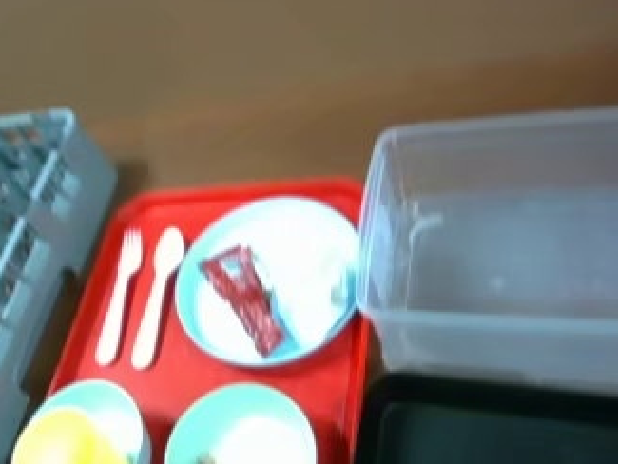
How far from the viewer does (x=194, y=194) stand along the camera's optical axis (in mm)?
678

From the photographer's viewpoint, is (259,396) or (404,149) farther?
(404,149)

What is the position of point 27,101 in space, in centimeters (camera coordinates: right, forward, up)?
(-39.1, 81.8, 18.3)

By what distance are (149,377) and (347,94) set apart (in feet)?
1.29

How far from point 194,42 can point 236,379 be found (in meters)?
0.40

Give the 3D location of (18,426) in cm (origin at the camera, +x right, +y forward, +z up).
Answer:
(-28.4, 55.6, -19.1)

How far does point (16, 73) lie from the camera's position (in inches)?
30.68

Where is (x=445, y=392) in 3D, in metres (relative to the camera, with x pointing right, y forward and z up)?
(0.099, 0.475, -0.120)

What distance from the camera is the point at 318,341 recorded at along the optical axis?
52.7 cm

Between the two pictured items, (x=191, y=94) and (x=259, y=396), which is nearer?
(x=259, y=396)

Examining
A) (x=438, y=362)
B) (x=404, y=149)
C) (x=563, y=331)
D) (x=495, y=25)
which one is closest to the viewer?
(x=563, y=331)

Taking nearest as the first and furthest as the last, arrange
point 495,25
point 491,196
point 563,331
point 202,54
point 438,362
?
point 563,331
point 438,362
point 491,196
point 495,25
point 202,54

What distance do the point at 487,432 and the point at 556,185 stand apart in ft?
0.73

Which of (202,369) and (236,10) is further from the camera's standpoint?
(236,10)

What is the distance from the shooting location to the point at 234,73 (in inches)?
29.59

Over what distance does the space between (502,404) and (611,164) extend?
214mm

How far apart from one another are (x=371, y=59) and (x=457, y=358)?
385 millimetres

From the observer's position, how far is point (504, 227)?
0.58 meters

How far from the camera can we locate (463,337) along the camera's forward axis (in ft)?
1.43

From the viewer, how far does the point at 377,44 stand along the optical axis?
0.71 m

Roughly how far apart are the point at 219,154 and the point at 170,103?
0.13m

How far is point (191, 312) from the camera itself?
586 millimetres

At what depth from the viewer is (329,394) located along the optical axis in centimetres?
51.6
